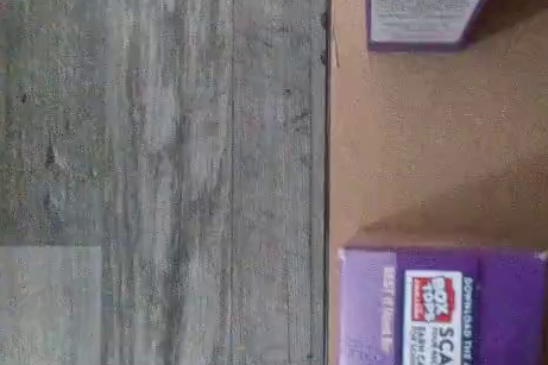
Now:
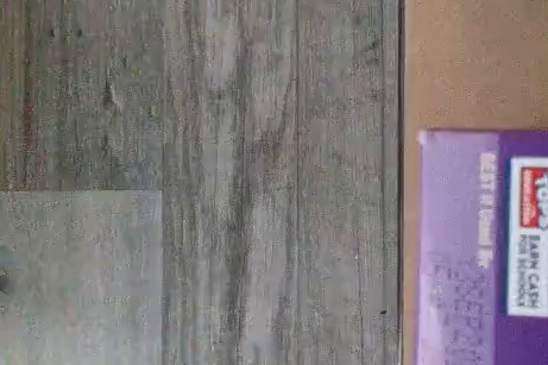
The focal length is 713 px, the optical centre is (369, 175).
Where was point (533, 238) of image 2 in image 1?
[420, 329]
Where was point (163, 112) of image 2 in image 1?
[104, 172]
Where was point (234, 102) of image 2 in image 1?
[173, 164]
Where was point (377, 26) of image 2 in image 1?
[306, 99]
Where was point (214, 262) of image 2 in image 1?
[151, 312]
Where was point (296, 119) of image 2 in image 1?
[231, 180]
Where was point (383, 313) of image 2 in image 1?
[310, 357]
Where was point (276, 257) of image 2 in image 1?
[210, 307]
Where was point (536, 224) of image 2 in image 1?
[423, 318]
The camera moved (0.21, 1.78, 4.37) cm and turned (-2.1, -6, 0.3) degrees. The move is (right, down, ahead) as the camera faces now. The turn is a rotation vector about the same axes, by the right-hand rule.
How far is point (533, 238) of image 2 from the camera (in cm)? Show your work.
Same point in image 1: (420, 329)
Lens distortion: small
Without the rotation = (420, 329) rotated by (2.1, 6, -0.3) degrees = (496, 303)
Shift in y = 303 - 238 = 65 px
Pixels from centre = 303 - 175 = 128 px
Depth = (focal length · move down - pixels from centre · move ahead) / shift = (713 · 1.78 - 128 · 4.37) / 65 = (1269.14 - 559.36) / 65 = 709.78 / 65 = 10.9 cm
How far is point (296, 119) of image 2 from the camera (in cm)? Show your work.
Same point in image 1: (231, 180)
Lens distortion: small
Without the rotation = (231, 180) rotated by (2.1, 6, -0.3) degrees = (307, 154)
Shift in y = 154 - 119 = 35 px
Pixels from centre = 154 - 175 = -21 px
Depth = (focal length · move down - pixels from centre · move ahead) / shift = (713 · 1.78 - (-21) · 4.37) / 35 = (1269.14 - (-91.77)) / 35 = 1360.91 / 35 = 38.9 cm
